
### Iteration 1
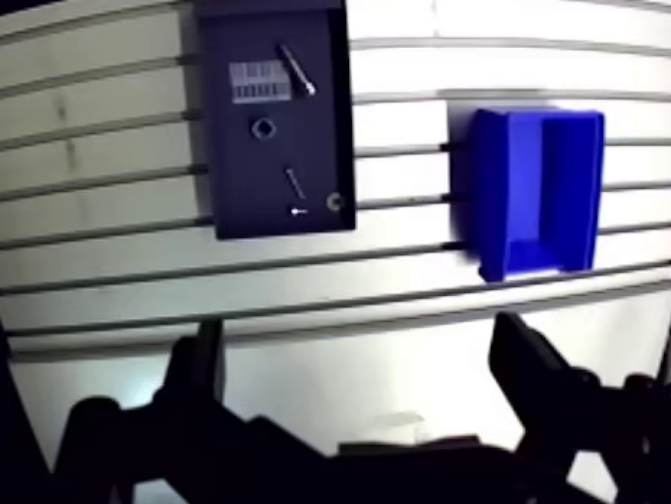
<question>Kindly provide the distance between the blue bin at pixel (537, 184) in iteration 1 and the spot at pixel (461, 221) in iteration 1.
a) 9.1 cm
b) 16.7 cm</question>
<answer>a) 9.1 cm</answer>

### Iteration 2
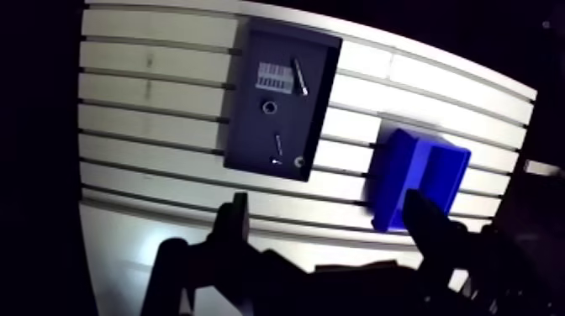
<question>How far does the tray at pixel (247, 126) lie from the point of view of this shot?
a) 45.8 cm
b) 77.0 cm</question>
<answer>a) 45.8 cm</answer>
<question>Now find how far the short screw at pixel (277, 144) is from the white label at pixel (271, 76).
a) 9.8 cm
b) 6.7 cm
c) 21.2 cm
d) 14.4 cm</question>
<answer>a) 9.8 cm</answer>

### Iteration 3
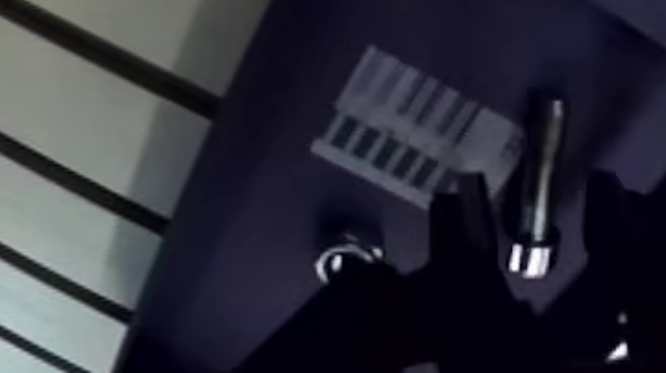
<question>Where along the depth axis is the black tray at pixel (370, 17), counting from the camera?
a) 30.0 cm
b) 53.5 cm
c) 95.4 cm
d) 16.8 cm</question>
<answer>d) 16.8 cm</answer>
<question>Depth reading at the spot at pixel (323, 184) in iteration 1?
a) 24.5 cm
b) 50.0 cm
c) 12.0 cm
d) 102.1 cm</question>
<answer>b) 50.0 cm</answer>

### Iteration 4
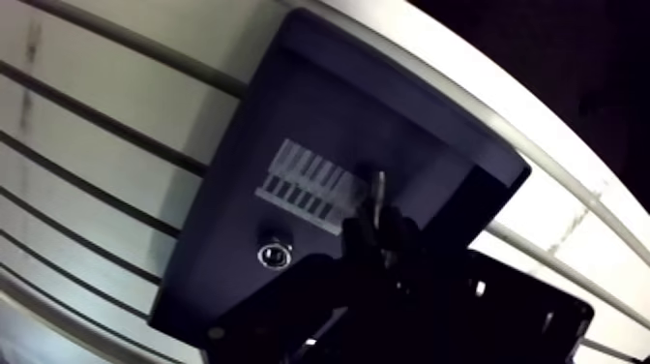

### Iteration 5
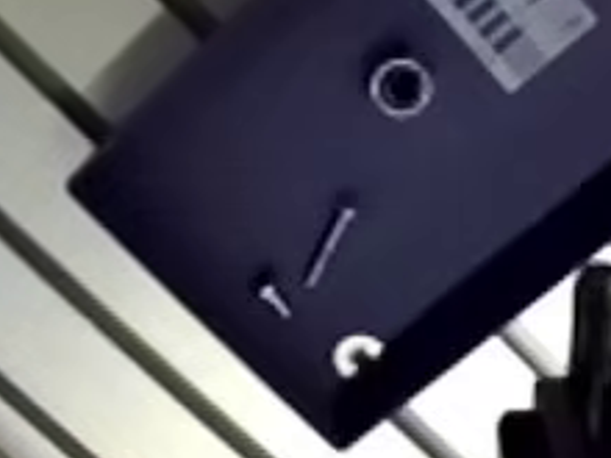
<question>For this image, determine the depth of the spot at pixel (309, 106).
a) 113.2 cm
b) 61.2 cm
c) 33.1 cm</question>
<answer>c) 33.1 cm</answer>
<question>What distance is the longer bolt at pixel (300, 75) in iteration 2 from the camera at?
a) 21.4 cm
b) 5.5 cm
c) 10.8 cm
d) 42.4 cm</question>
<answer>d) 42.4 cm</answer>

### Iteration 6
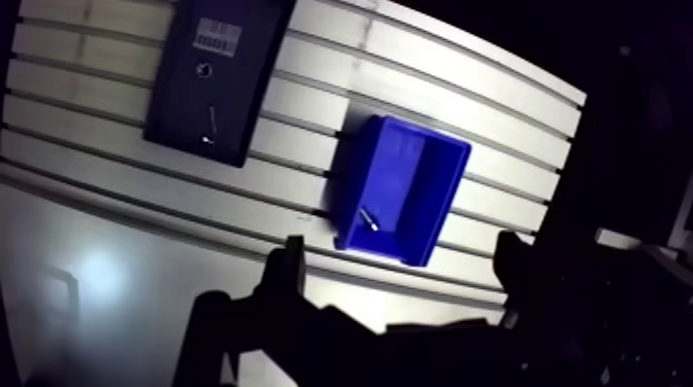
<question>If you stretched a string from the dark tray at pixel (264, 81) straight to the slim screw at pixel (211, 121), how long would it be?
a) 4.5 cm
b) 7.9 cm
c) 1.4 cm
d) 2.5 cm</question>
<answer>b) 7.9 cm</answer>
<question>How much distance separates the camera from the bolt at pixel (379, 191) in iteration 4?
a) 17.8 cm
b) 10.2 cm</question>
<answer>a) 17.8 cm</answer>
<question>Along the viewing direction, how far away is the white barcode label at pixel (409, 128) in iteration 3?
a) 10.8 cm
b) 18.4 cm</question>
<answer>b) 18.4 cm</answer>
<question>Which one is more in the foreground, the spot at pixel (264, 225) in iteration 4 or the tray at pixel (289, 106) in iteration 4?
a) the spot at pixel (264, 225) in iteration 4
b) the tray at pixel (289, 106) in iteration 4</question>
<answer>b) the tray at pixel (289, 106) in iteration 4</answer>
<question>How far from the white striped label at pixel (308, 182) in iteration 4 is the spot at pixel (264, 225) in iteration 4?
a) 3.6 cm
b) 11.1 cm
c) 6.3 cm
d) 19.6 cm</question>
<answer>a) 3.6 cm</answer>
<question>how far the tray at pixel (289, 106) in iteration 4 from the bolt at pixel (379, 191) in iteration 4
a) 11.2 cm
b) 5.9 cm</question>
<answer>b) 5.9 cm</answer>
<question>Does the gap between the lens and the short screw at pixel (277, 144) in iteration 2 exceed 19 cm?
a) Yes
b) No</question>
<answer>a) Yes</answer>
